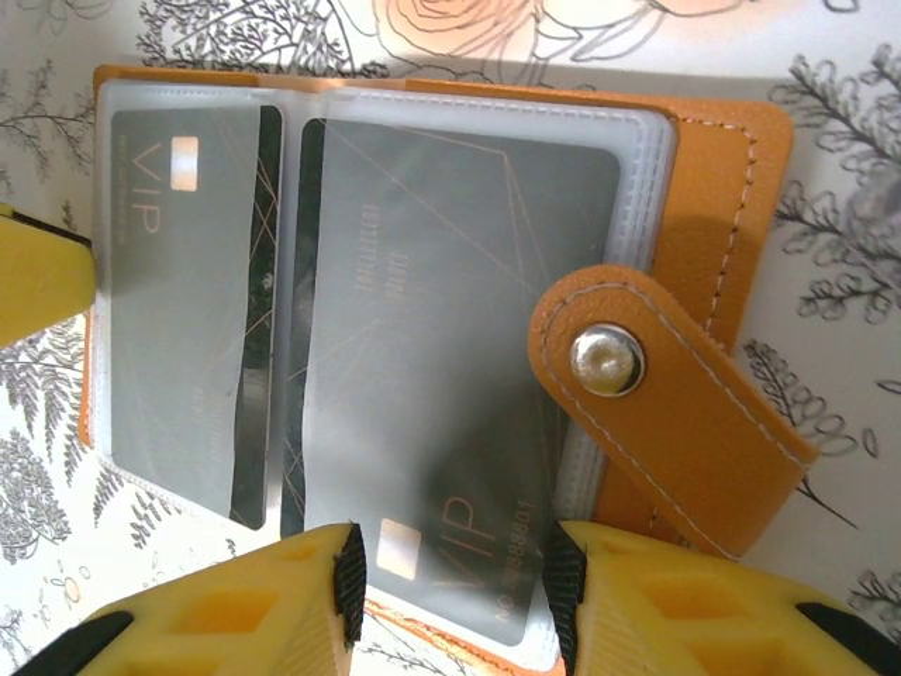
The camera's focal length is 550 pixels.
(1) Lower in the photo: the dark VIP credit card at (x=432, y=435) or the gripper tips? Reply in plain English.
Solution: In the photo, the gripper tips appear lower than the dark VIP credit card at (x=432, y=435).
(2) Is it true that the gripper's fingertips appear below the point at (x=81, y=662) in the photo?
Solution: No.
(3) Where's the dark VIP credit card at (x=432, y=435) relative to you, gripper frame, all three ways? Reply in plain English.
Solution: Relative to the jaws and in their own frame, the dark VIP credit card at (x=432, y=435) is 0.2 inches to the left, 0.6 inches up and 0.4 inches forward.
